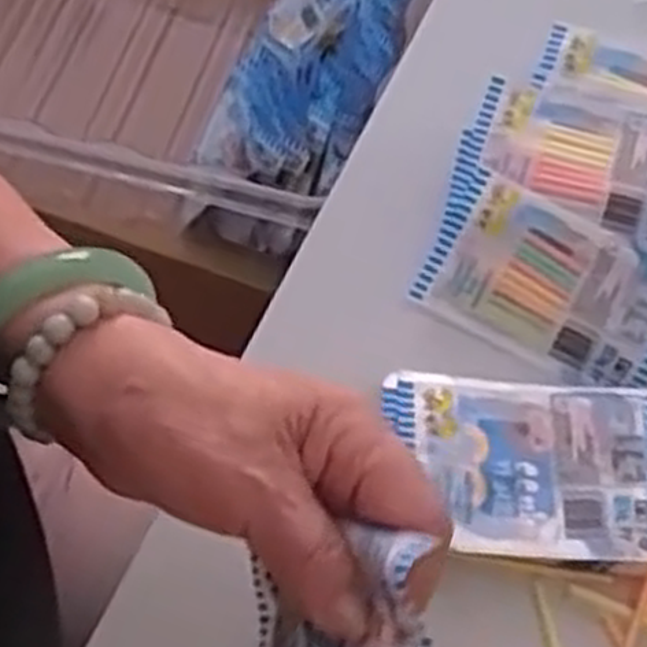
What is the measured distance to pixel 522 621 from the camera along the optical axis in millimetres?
419

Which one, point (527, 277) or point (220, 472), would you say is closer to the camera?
point (220, 472)

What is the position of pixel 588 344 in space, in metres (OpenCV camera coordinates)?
(0.110, 0.009, 0.460)

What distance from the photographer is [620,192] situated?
471 millimetres

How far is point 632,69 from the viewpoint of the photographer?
0.519m

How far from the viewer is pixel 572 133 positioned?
0.485 metres

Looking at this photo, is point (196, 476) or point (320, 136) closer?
point (196, 476)

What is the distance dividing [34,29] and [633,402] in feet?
2.110

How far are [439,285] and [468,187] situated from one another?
4.6cm

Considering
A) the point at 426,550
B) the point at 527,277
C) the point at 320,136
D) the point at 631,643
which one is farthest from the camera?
the point at 320,136

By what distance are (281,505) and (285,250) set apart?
0.415 m

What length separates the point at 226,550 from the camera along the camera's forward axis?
42.5 cm

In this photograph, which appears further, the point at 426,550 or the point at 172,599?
the point at 172,599

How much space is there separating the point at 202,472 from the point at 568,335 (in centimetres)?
20.4

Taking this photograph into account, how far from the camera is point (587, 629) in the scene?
1.362 ft

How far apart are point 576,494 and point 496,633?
0.061 meters

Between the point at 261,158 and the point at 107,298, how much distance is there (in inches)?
14.29

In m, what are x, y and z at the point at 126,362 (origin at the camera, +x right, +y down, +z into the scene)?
(-0.060, 0.012, 0.331)

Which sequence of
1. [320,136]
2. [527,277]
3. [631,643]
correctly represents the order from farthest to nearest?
[320,136] > [527,277] > [631,643]

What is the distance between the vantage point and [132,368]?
1.081 ft

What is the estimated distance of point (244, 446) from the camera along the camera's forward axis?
31.9cm

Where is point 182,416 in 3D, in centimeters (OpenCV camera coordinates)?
(-4.2, 2.7, 32.2)

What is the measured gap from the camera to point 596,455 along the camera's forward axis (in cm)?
43.1
